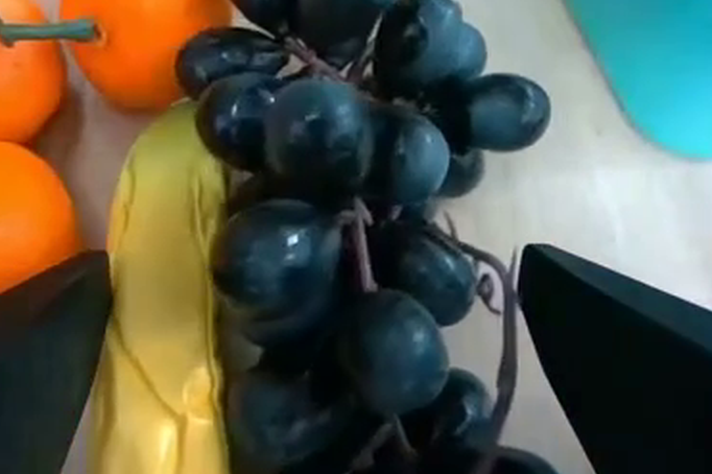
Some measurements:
The yellow banana at x=164, y=313 is on the left or the right of the end effector?
left

